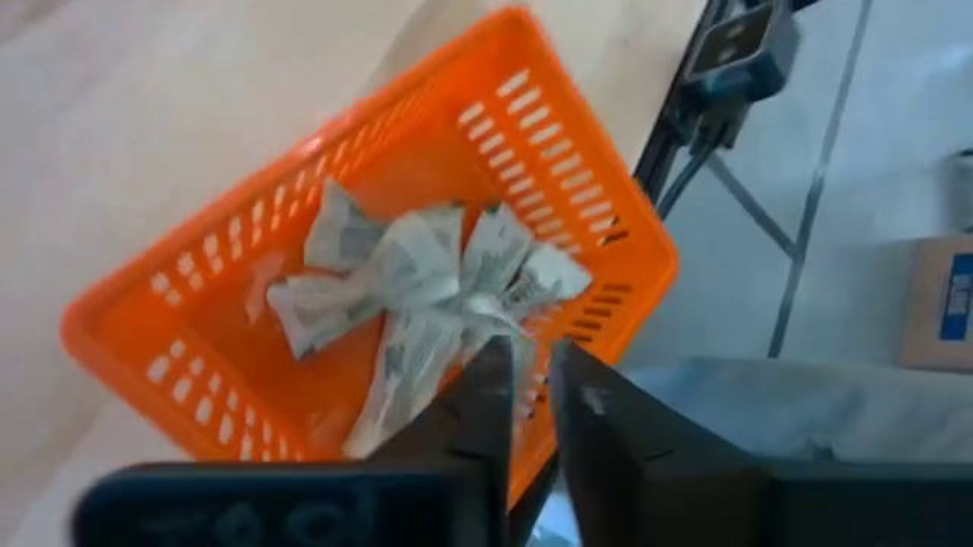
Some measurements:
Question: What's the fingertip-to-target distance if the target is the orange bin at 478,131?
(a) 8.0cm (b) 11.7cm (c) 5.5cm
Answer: (b)

